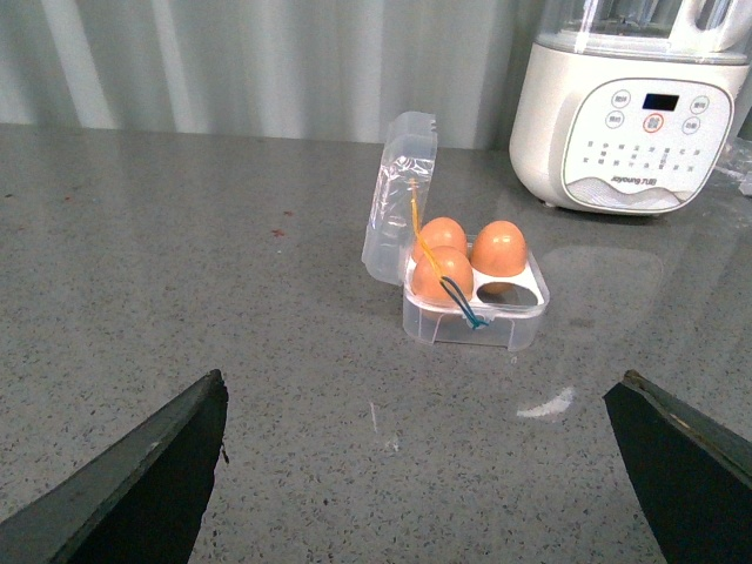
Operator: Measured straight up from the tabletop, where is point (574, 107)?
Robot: Its height is 120 mm.
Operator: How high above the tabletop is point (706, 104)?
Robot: Its height is 133 mm.
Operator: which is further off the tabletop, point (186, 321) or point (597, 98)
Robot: It's point (597, 98).
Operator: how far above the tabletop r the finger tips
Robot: I'd estimate 134 mm.
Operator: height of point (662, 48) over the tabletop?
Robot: Its height is 175 mm.
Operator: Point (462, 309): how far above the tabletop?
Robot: It's 35 mm up.
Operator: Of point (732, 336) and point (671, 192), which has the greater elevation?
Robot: Point (671, 192) is higher.
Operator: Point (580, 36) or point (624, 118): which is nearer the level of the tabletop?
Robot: Point (624, 118) is lower.
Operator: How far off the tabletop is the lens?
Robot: It's 206 mm up.
